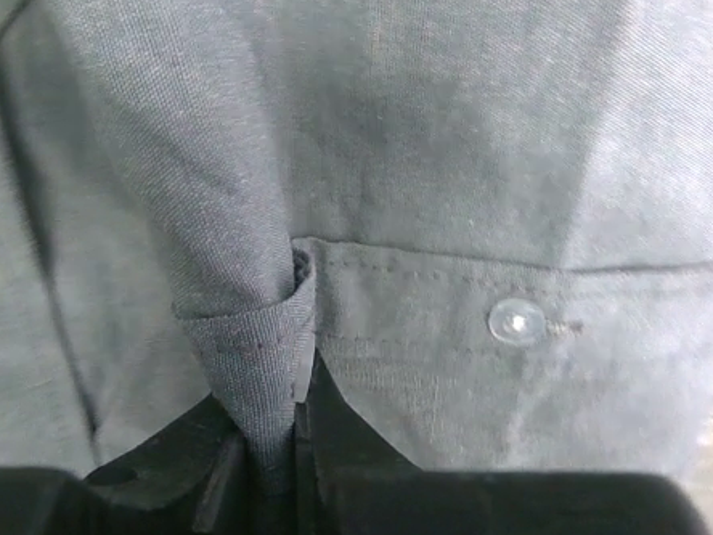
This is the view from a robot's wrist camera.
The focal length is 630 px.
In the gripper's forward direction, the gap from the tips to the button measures 3 centimetres.
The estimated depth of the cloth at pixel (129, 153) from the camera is 12 centimetres.
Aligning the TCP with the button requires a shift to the right.
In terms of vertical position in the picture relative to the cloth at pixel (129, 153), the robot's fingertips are further down.
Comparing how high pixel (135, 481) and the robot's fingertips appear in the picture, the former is lower.
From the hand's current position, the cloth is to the left.
